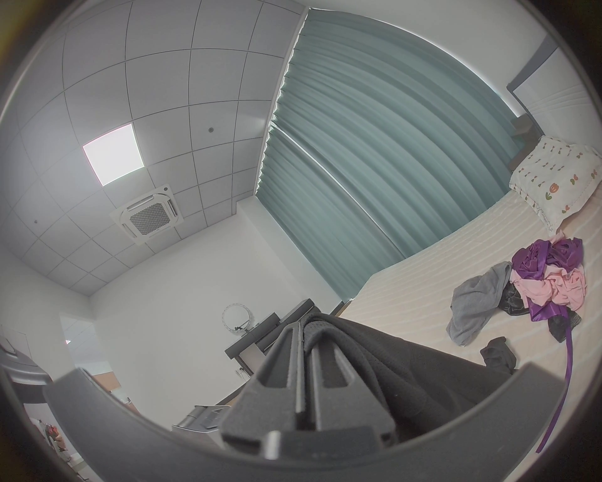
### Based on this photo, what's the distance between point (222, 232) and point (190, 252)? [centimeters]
Roughly 75.8 centimeters.

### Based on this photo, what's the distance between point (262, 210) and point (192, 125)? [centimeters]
Roughly 208.8 centimeters.

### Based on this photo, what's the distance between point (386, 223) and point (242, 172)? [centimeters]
Roughly 242.4 centimeters.

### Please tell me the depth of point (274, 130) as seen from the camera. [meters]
Roughly 2.139 meters.

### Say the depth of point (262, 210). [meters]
Roughly 3.333 meters.

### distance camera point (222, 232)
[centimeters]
Roughly 316.1 centimeters.

